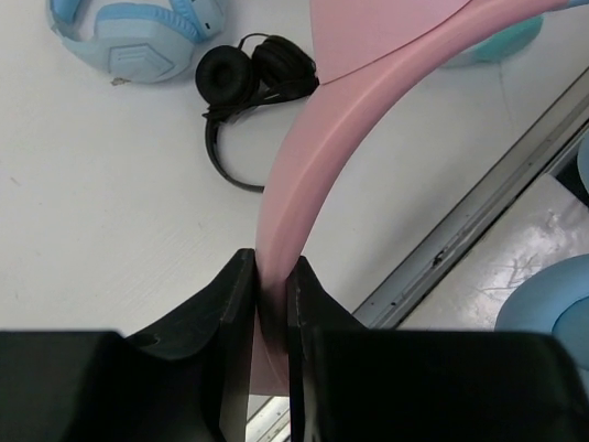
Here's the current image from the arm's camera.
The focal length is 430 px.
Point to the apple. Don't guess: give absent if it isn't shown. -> absent
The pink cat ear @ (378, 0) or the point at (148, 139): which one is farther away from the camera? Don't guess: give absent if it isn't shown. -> the point at (148, 139)
